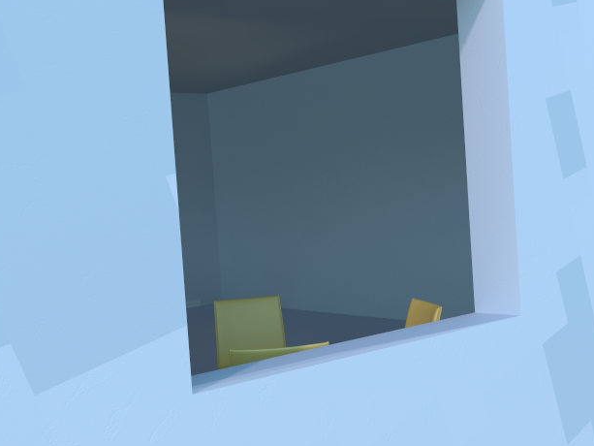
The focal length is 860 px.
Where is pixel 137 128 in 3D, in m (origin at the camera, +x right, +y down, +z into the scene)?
(-0.40, -0.23, 2.11)

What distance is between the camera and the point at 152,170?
7.01ft

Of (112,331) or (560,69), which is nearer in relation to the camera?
(112,331)

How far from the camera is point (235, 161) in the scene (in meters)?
9.86

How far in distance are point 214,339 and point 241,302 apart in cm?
317

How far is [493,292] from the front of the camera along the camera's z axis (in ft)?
10.7

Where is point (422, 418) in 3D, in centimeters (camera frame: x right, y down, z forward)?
(40, 63, 281)

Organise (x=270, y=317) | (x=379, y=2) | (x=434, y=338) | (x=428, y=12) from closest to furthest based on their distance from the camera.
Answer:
(x=434, y=338) < (x=270, y=317) < (x=379, y=2) < (x=428, y=12)

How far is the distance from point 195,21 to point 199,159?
4044 millimetres

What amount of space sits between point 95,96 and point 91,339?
58cm

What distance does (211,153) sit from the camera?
10.2m

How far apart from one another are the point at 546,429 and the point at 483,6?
5.21 feet

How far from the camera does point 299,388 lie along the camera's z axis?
8.05ft

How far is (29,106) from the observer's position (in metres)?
1.92

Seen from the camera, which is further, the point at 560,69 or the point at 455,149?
the point at 455,149

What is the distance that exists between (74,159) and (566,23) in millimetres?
2225

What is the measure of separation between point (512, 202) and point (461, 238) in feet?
14.0

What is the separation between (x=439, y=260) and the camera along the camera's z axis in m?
7.62

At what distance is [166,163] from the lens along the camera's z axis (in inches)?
85.2

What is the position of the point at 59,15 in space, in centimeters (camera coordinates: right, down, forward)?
(-55, -48, 197)

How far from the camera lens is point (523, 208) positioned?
10.6 feet

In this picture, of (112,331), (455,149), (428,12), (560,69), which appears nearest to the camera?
(112,331)

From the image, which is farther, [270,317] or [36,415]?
[270,317]
